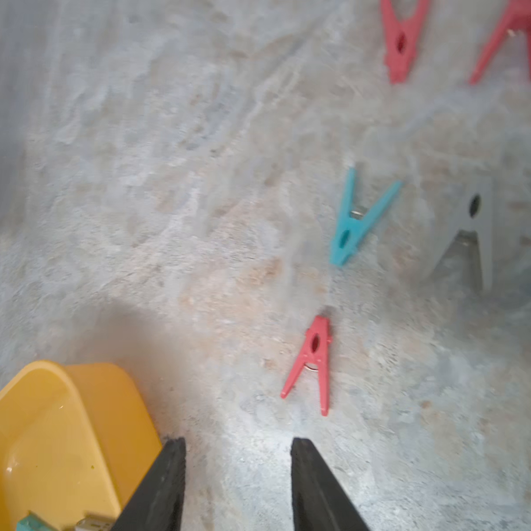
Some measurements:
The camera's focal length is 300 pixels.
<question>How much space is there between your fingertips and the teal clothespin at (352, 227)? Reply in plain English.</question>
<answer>I estimate 13.4 cm.</answer>
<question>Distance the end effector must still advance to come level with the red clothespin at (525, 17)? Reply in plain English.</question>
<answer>About 12.5 cm.</answer>
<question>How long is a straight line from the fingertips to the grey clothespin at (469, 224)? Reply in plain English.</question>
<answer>About 15.5 cm.</answer>
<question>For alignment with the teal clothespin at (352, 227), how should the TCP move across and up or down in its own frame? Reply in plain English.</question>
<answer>The gripper should go 6.7 cm right and 3.4 cm up.</answer>
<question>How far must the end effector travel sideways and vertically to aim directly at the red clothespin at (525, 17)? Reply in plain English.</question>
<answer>Move 14.1 cm right and 13.0 cm up.</answer>
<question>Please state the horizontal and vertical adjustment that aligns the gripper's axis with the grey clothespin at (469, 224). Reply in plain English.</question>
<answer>To line the gripper up with the grey clothespin at (469, 224) in its own frame, it should move 11.9 cm right and 4.3 cm up.</answer>
